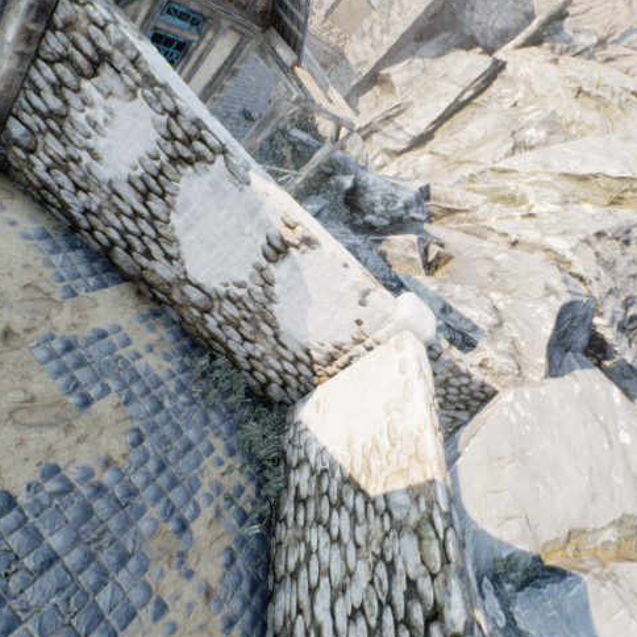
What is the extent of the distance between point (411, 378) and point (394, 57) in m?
37.3

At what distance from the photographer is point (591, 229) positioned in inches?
536

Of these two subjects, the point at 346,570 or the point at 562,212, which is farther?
the point at 562,212

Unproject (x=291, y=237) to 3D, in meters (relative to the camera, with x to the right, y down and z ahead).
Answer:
(-0.36, -1.14, 5.94)

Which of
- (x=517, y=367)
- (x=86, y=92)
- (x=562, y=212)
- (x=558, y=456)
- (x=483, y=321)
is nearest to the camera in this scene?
(x=86, y=92)

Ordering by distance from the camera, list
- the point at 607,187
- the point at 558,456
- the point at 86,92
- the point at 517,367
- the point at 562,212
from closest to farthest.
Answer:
1. the point at 86,92
2. the point at 558,456
3. the point at 517,367
4. the point at 562,212
5. the point at 607,187

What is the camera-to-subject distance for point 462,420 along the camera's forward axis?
27.6 ft

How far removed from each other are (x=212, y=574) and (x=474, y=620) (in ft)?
10.7

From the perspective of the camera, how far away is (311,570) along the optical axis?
5.44 m

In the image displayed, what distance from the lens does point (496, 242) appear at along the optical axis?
45.6ft

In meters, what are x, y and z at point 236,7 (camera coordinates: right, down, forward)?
(-1.38, -5.29, 7.15)

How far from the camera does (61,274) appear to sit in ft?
20.9

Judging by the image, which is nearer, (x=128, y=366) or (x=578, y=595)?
(x=578, y=595)

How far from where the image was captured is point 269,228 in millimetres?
5966

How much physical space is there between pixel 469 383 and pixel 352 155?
14219 millimetres

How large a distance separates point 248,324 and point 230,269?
3.16 ft

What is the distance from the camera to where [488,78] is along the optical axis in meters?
30.9

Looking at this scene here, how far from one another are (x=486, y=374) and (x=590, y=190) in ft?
61.0

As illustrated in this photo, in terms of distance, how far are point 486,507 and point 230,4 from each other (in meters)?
8.75

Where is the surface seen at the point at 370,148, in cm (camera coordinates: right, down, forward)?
(419, -1348, 3272)

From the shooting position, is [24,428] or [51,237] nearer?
[24,428]

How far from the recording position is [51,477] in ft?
16.2
